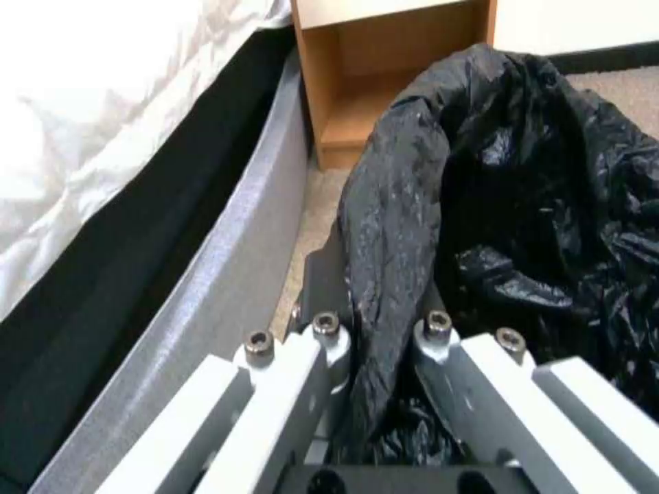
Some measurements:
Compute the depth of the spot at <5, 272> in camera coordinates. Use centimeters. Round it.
26 centimeters
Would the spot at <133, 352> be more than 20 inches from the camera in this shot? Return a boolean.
False
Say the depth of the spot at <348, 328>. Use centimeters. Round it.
10 centimeters
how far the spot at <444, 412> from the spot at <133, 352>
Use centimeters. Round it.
42 centimeters
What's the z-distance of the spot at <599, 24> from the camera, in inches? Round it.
34 inches
